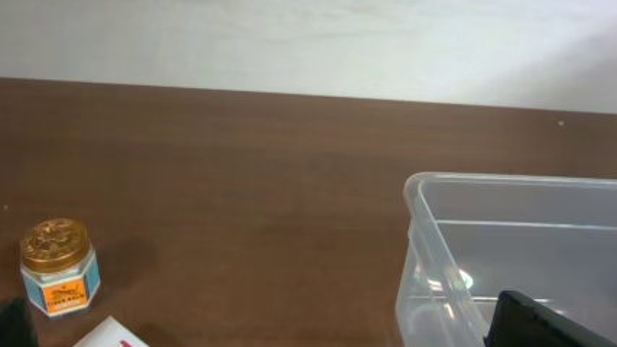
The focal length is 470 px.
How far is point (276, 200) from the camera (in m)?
0.418
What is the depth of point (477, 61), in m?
0.611
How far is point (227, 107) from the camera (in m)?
0.579
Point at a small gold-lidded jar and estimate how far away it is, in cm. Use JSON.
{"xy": [58, 253], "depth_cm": 27.3}
